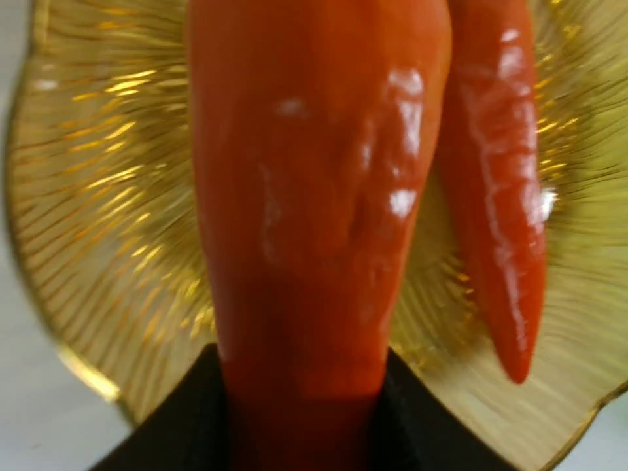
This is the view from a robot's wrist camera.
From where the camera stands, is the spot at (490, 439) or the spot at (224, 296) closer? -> the spot at (224, 296)
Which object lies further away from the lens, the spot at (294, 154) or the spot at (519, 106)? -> the spot at (519, 106)
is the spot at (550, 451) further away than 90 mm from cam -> yes
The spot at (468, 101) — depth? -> 202 mm
